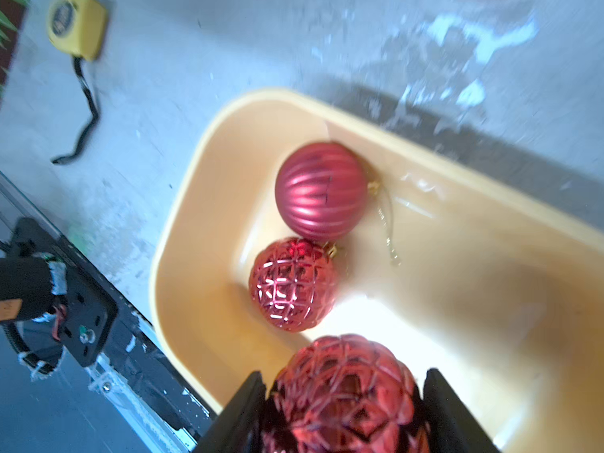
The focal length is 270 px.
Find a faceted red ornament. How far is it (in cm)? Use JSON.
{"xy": [293, 281], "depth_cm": 15.0}
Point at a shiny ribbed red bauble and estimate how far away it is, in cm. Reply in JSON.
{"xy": [322, 178], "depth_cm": 14.8}
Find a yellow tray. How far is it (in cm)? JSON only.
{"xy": [567, 341], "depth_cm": 14.6}
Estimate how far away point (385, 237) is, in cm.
18.4
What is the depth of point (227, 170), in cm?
17.9
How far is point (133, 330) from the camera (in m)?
0.27
